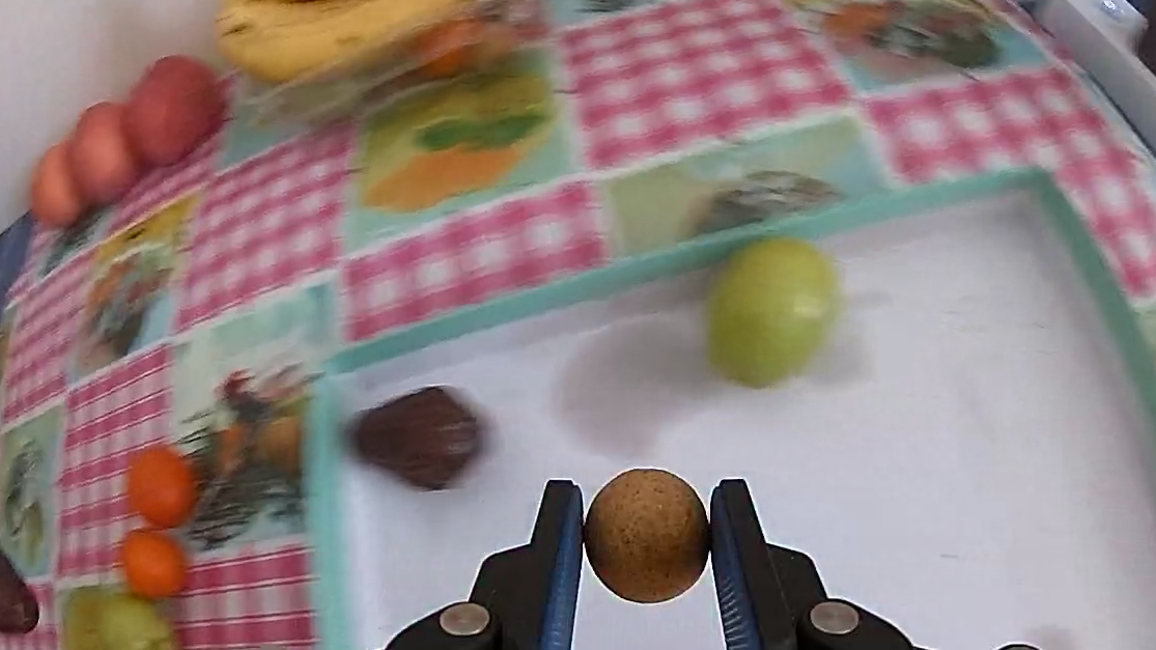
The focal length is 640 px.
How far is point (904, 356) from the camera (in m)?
0.21
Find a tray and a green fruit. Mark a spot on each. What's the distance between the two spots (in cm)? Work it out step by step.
Tray: pixel (984, 468), depth ≈ 19.2 cm
Green fruit: pixel (771, 313), depth ≈ 19.4 cm
Gap in the image plane ≈ 9.3 cm
Depth gap = 19.4 - 19.2 = 0.2 cm
Straight-line distance = sqrt(gap in the image plane^2 + depth gap^2) = sqrt(9.3^2 + 0.2^2) = 9.3 cm
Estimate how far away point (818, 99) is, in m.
0.26
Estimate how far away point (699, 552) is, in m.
0.12
